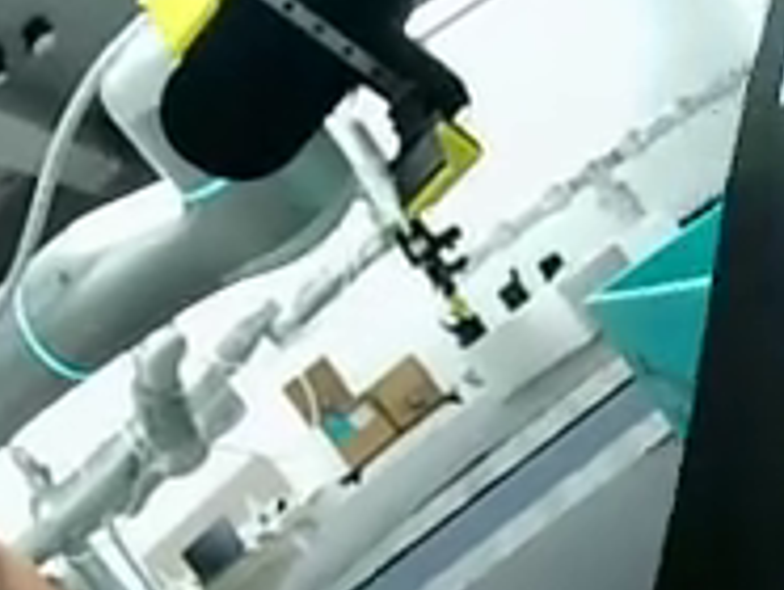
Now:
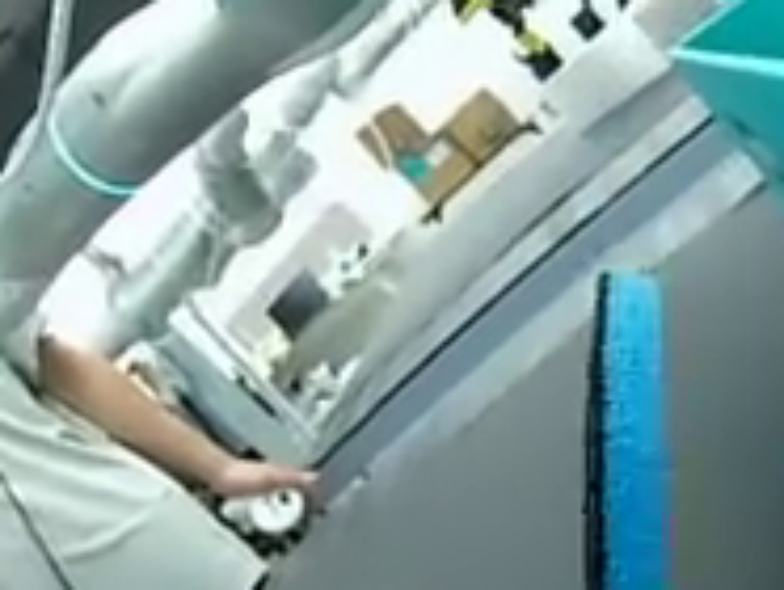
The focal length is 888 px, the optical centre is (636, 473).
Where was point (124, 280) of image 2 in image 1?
[50, 490]
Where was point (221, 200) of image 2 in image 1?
[152, 425]
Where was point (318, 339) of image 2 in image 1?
[230, 587]
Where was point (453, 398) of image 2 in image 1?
out of view
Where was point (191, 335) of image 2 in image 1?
[109, 558]
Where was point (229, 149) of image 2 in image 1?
[166, 374]
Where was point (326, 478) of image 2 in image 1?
out of view
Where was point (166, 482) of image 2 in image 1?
out of view
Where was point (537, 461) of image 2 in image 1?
out of view
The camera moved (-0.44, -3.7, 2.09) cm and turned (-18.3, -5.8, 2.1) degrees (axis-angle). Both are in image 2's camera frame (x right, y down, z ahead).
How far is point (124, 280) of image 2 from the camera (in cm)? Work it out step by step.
Same point in image 1: (50, 490)
Lens distortion: too large to triangulate
Depth by eye: about 165.4 cm
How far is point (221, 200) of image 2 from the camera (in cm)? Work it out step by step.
Same point in image 1: (152, 425)
Lens distortion: too large to triangulate
Depth by eye: about 146.3 cm
